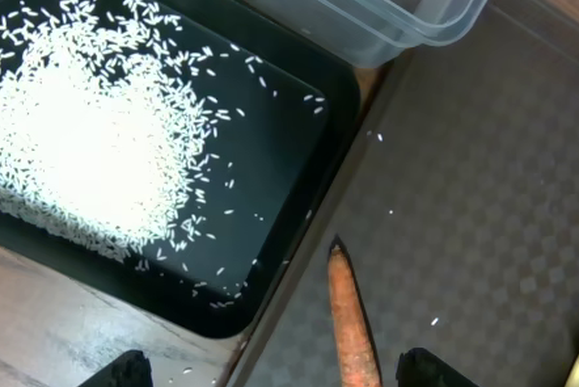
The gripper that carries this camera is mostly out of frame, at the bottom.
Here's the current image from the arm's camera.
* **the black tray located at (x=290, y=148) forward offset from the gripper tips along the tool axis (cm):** 22
